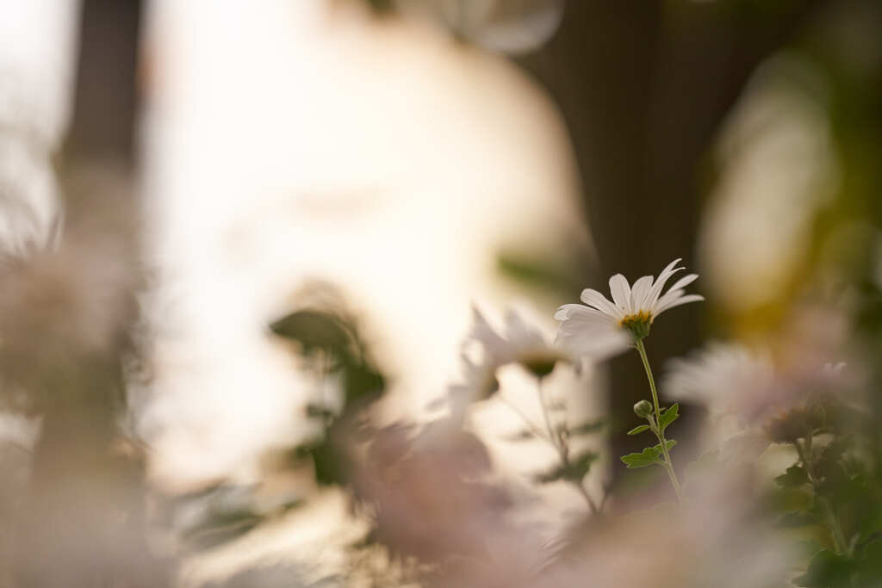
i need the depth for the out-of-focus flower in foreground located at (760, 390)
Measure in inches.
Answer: 15.0 in
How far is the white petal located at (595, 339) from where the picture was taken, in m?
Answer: 0.354 m
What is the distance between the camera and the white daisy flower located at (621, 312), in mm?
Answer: 346 mm
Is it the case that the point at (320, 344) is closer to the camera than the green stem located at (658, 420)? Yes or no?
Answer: No
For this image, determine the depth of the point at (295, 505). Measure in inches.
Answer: 19.6 in
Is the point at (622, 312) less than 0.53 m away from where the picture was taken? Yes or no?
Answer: Yes
